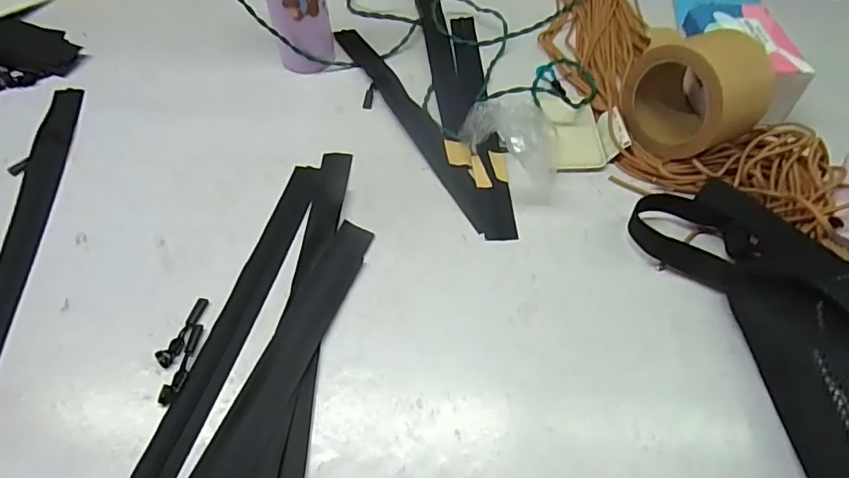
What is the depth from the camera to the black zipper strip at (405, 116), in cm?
56.1
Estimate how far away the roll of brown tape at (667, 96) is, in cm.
49.3
